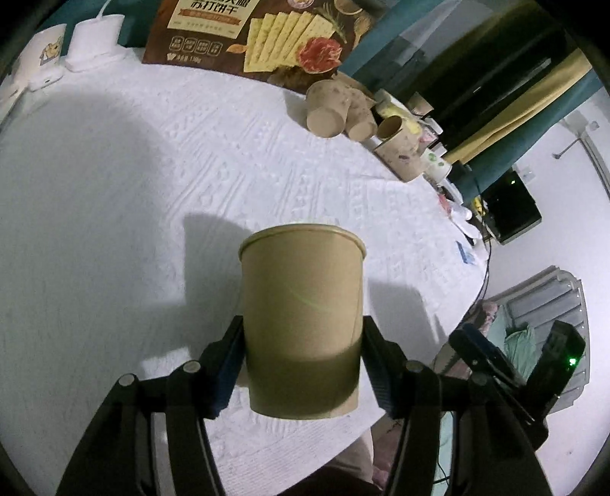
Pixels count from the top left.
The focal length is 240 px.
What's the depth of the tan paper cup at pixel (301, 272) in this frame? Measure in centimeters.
Roughly 9.3 cm.
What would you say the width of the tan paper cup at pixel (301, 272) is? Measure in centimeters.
Something like 5.2 cm.
